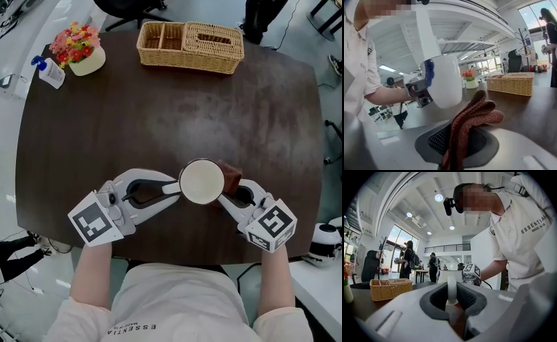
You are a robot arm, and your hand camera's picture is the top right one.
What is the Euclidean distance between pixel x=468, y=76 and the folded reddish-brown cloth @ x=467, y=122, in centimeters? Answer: Roughly 53.9 centimeters
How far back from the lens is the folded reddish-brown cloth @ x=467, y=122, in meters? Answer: Roughly 0.066 meters
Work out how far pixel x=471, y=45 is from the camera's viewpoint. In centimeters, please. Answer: Roughly 153.9 centimeters
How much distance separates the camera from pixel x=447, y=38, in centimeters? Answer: Roughly 268.0 centimeters
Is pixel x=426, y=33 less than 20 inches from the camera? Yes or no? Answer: No
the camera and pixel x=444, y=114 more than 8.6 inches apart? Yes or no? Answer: Yes
